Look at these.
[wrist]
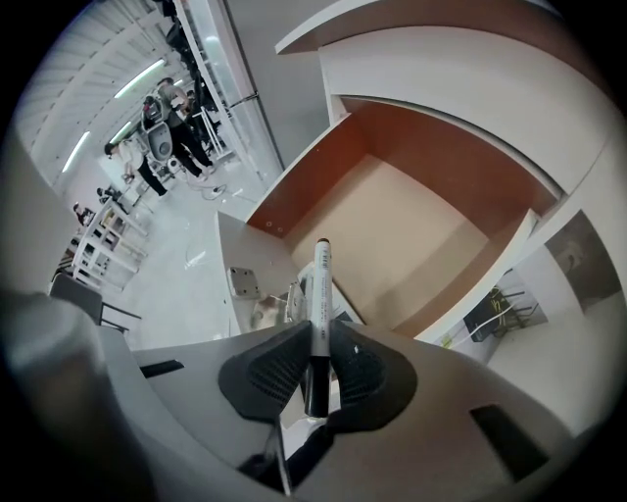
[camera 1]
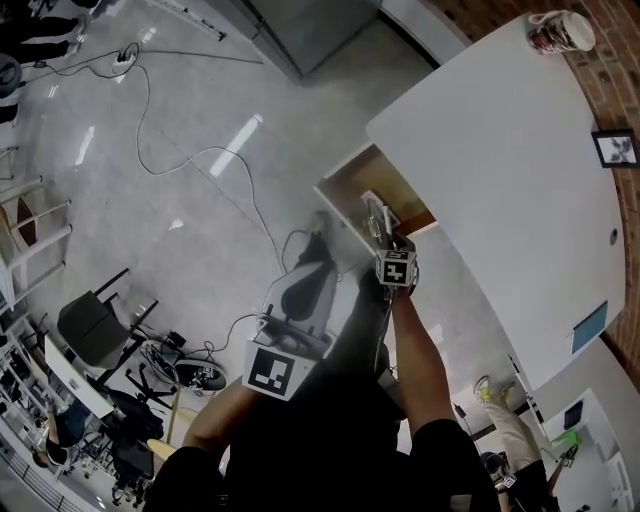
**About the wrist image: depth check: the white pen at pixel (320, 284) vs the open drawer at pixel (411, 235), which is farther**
The open drawer

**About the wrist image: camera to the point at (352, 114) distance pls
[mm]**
192 millimetres

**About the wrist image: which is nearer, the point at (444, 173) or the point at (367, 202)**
The point at (444, 173)

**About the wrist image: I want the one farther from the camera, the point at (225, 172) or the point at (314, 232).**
The point at (225, 172)

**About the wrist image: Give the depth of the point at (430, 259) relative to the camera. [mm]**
177 millimetres

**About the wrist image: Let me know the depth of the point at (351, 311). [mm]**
202 millimetres

